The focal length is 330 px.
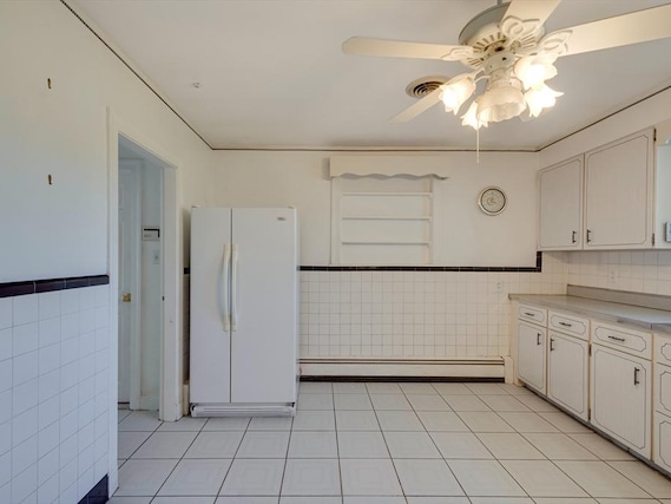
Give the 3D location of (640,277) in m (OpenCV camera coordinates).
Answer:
(2.39, 0.20, 2.71)

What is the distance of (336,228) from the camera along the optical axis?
11.4 ft

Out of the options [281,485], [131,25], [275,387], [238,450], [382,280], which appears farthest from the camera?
[382,280]

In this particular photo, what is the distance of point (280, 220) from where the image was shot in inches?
105

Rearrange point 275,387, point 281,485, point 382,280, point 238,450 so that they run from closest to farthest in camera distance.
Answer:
point 281,485
point 238,450
point 275,387
point 382,280

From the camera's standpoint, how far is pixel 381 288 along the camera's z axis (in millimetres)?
3502

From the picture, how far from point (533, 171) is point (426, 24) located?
258cm

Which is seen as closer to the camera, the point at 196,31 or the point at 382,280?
the point at 196,31

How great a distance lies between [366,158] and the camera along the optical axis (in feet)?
11.0

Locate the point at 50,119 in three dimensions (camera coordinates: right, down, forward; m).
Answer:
(-1.17, -0.54, 1.30)

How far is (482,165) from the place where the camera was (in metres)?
3.56

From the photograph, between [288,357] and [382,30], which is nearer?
[382,30]

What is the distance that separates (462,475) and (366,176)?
2626 millimetres

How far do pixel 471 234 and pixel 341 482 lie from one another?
2.64 metres

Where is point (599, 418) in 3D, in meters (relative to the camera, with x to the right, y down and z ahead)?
(1.86, 1.17, 2.42)

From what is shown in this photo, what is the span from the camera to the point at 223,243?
2630 mm

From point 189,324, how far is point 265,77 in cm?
201

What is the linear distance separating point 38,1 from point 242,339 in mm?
2225

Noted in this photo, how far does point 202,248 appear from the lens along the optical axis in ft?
8.62

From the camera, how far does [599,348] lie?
7.92 ft

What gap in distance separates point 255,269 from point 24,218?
62.1 inches

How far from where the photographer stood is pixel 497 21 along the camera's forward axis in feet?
3.96

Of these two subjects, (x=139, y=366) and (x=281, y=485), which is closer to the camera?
(x=281, y=485)
